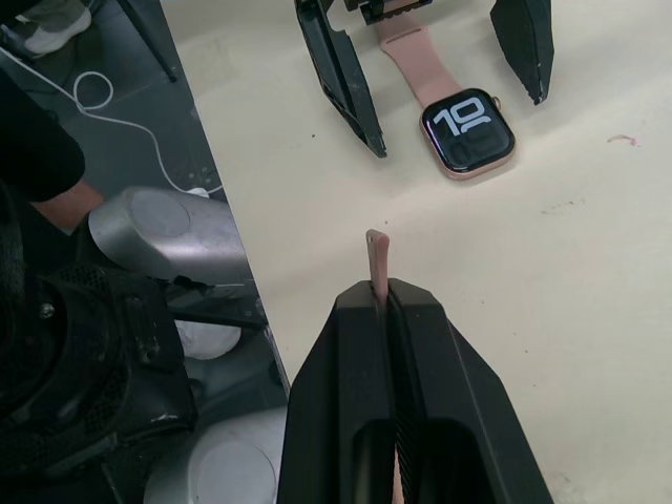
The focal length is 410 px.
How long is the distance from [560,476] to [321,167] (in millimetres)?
158

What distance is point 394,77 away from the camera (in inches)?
8.63

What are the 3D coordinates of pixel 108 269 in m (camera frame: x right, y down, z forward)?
(-0.148, 0.012, 0.268)

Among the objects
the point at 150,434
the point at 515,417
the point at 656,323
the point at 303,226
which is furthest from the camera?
the point at 150,434

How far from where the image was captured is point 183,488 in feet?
0.909

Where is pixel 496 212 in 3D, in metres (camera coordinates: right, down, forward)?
(0.069, -0.017, 0.177)

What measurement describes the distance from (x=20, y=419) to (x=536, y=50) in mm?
289

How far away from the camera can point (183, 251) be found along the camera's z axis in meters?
0.383

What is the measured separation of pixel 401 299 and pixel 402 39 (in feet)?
0.649

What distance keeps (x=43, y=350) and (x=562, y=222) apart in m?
0.246

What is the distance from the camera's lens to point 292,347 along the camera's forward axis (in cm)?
17.5

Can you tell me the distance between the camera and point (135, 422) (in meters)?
0.235

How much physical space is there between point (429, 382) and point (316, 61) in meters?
0.161

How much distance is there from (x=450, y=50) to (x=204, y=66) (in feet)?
0.488

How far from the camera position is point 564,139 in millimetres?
183

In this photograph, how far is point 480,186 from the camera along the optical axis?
18.4 centimetres

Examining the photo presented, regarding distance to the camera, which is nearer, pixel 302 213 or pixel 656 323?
pixel 656 323

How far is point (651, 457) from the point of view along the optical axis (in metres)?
0.133

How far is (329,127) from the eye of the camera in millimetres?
215

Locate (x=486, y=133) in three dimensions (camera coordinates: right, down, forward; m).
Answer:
(0.068, -0.053, 0.185)

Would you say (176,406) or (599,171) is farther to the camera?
(176,406)

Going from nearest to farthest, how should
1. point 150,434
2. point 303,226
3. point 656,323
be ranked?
point 656,323
point 303,226
point 150,434

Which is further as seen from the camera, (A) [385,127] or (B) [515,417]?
(A) [385,127]
